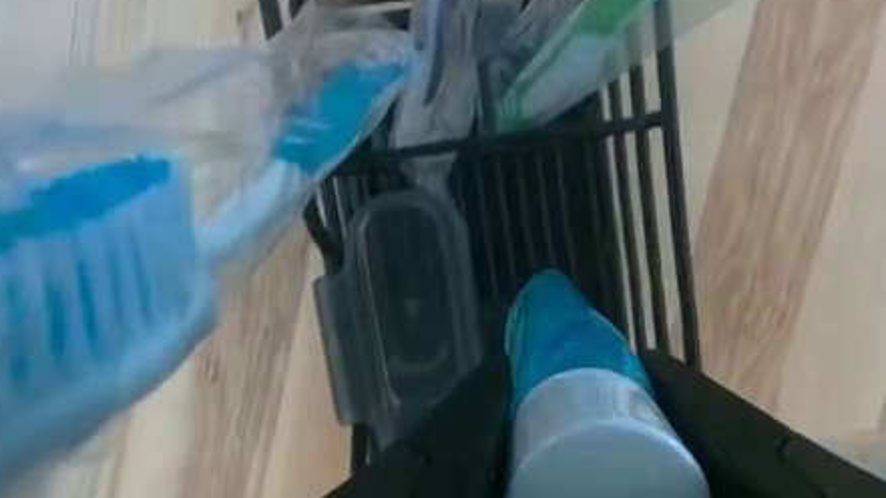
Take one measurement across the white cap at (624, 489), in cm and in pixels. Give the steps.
Actual size ≈ 2.1 cm
Edge pixels: (509, 489), (708, 489)
Apparent size = 708 − 509 = 199 px
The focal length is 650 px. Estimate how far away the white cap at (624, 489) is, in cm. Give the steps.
Distance from the camera = focal length × actual size ÷ apparent size = 650 × 2.1 ÷ 199 = 6.9 cm
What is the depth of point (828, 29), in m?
0.227
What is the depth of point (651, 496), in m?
0.068
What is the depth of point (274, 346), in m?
0.225
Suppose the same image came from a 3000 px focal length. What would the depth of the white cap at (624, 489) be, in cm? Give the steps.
Distance from the camera = focal length × actual size ÷ apparent size = 3000 × 2.1 ÷ 199 = 31.7 cm
